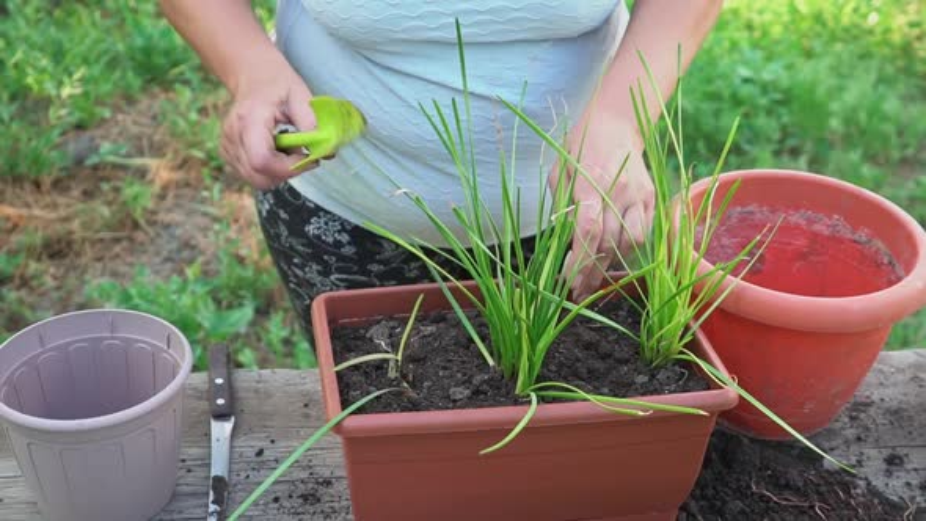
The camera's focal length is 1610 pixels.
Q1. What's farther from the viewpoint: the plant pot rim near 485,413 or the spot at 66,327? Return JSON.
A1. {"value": "spot at 66,327"}

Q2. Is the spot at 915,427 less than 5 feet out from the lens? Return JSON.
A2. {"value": false}

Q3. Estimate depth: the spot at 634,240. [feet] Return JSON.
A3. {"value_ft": 5.4}

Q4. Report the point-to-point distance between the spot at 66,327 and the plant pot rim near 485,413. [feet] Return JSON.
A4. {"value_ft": 1.8}

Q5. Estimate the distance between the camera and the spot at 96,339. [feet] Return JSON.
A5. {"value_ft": 5.9}

